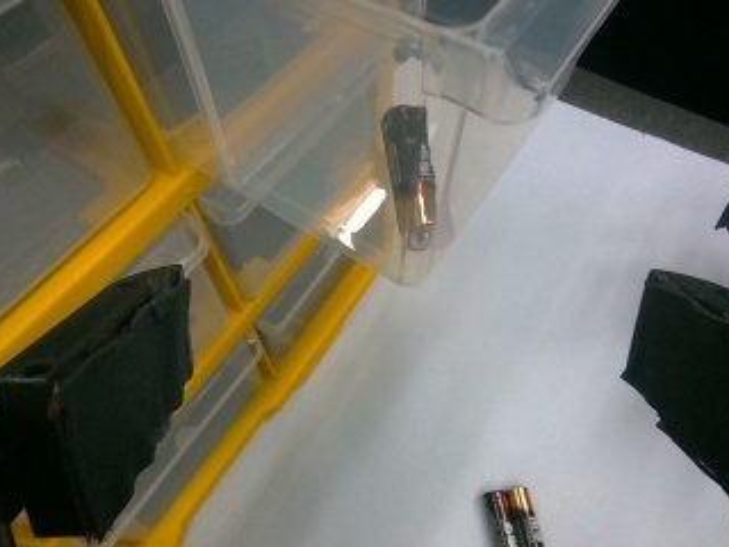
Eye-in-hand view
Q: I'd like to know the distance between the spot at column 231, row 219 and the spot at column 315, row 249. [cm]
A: I get 9.8 cm.
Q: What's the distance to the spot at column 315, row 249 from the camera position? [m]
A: Approximately 0.279 m.
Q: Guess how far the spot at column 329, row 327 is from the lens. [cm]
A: It's 34.5 cm away.
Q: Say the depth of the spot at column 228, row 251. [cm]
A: 20.7 cm from the camera.
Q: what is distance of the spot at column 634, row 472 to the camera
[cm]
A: 31.6 cm.
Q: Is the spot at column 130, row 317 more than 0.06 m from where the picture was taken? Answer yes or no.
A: Yes.
